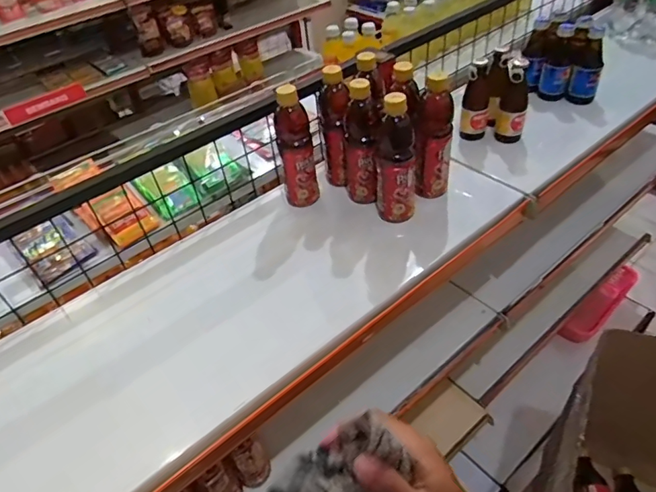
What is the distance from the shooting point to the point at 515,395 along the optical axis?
161.5 cm

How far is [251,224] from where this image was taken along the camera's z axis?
76.5 cm

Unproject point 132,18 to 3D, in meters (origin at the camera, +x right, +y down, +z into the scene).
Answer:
(-0.687, -0.800, 1.715)

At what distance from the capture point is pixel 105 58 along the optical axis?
1832 millimetres

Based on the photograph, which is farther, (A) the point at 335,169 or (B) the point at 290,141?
(A) the point at 335,169

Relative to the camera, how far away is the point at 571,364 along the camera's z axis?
166.0cm

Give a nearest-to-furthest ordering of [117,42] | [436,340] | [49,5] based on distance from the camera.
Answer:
[436,340], [49,5], [117,42]

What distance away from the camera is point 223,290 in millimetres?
701

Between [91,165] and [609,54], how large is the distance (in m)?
1.182

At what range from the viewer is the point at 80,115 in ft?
6.224

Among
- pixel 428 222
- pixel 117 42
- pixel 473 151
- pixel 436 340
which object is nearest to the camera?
pixel 428 222

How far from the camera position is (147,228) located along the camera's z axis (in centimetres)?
76.5

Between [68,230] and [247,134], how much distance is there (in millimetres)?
358

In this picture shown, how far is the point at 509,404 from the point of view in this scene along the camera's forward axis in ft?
5.306

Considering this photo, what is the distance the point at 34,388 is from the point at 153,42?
1.503 m

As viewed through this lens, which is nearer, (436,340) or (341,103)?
(341,103)

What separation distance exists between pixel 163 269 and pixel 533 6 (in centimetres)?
97.5

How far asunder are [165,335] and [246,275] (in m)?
0.140

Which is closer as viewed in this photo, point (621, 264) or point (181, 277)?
point (181, 277)

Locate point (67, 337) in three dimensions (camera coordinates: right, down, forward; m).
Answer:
(-0.357, 0.125, 0.670)

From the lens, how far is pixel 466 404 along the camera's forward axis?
47.33 inches

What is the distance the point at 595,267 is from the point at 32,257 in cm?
158.0

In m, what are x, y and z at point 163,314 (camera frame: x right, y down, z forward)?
(-0.234, 0.097, 0.694)
